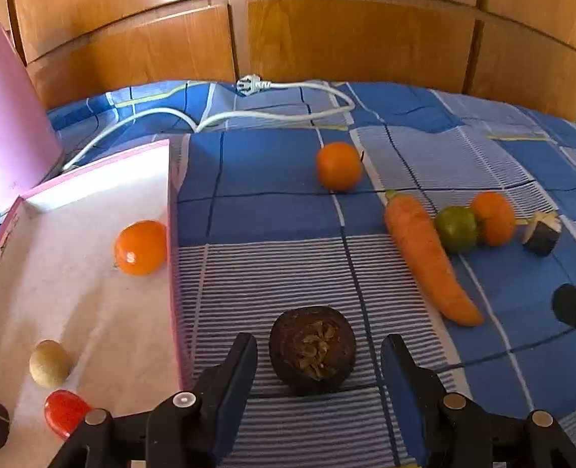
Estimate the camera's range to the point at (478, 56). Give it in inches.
Approximately 15.6 inches.
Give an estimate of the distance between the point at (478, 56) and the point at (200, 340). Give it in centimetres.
Straight line: 57.5 centimetres.
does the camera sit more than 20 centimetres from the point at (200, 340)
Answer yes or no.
No
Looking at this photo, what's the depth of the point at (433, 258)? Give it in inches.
About 6.4 inches from the camera.
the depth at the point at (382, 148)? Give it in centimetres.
Around 28.8 centimetres.
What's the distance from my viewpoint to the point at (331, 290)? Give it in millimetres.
It's about 174 millimetres away.
